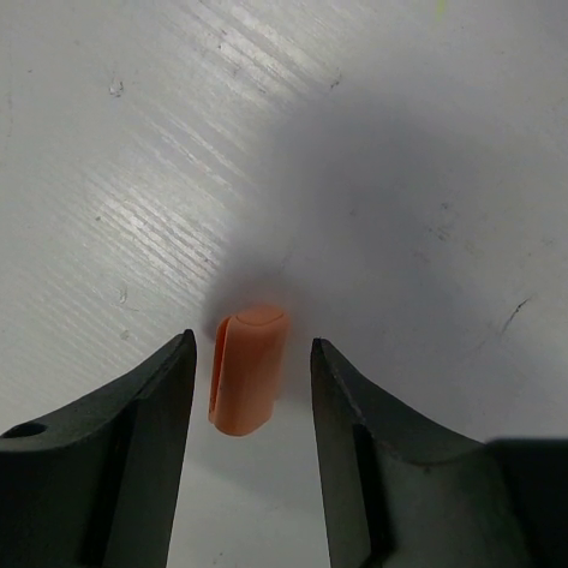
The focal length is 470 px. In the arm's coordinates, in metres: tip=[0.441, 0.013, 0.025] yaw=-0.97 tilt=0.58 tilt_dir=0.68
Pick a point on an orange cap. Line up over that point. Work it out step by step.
Orange cap: at (247, 384)
Spot straight below the gripper: (253, 347)
Gap right in the picture: about -0.001 m
Gap up in the picture: about -0.010 m
Picture right, in the arm's axes = (cos(yaw), sin(yaw)) = (cos(-0.97), sin(-0.97)) = (0.565, -0.825)
Picture up, in the arm's axes = (-sin(yaw), cos(yaw)) = (0.825, 0.565)
Move = gap right * picture right + gap up * picture up = -0.001 * (0.565, -0.825) + (-0.010) * (0.825, 0.565) = (-0.009, -0.005) m
Goal = tip + move = (0.441, 0.013) + (-0.009, -0.005) = (0.432, 0.008) m
Distance to move = sqrt((-0.009)^2 + (-0.005)^2) = 0.010 m
Lined up already (within 0.02 m)? 0.010 < 0.02, so yes
